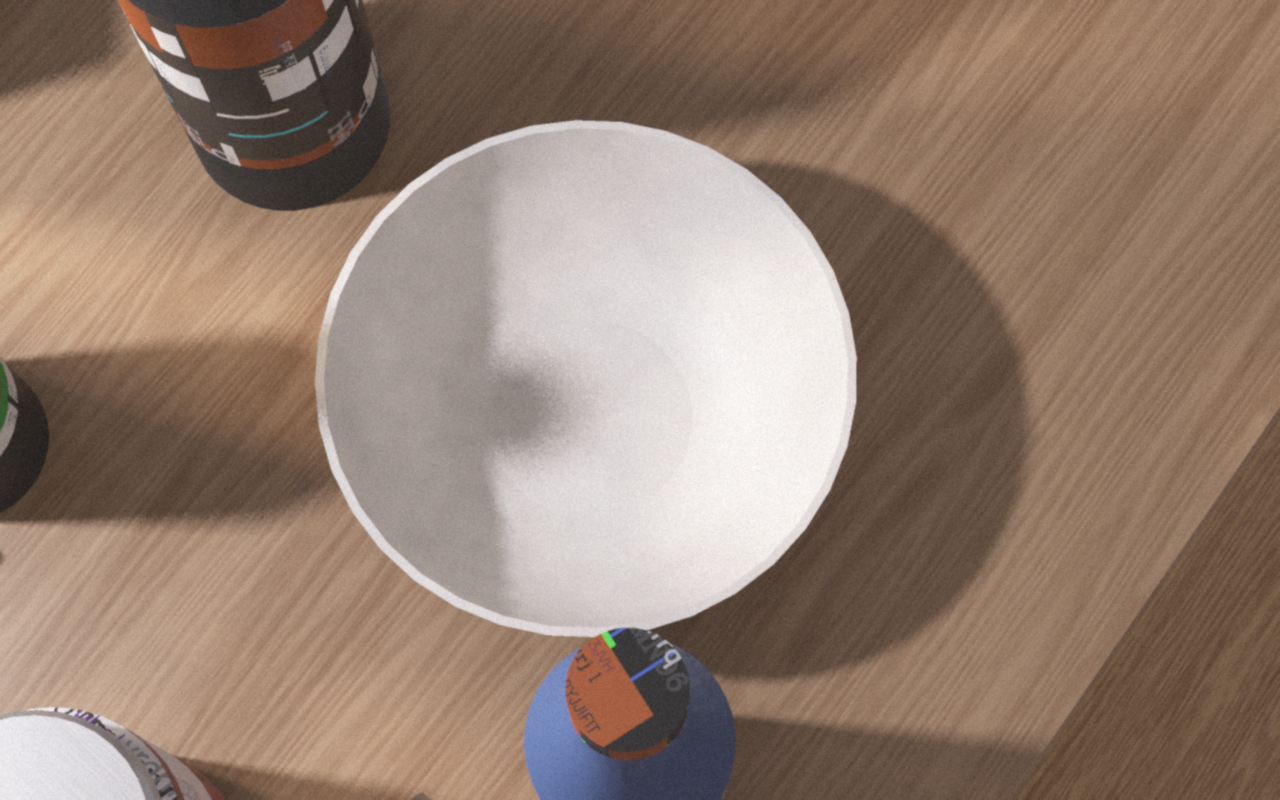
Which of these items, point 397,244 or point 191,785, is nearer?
point 191,785

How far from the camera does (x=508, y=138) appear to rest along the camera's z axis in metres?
0.724

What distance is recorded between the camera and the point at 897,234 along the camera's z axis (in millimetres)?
779

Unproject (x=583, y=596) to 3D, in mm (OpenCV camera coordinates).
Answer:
(-19, 68, 714)

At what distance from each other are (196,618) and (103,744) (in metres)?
0.138

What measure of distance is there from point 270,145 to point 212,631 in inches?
6.80

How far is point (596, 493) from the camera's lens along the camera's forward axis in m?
0.746

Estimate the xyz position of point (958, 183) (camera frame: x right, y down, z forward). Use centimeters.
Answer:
(12.0, -8.2, 78.5)

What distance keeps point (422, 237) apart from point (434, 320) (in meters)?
0.032

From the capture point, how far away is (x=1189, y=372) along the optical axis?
76.3 centimetres

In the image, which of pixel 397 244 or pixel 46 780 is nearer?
pixel 46 780

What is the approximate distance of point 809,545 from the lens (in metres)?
0.745

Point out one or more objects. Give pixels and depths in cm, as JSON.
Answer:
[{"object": "bottle", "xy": [630, 724], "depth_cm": 49.6}]

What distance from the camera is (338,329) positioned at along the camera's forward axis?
71.0 centimetres

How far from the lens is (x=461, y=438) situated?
75.0 cm

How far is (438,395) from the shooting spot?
0.750 metres

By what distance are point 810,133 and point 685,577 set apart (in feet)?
0.613

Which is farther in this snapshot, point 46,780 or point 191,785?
point 191,785
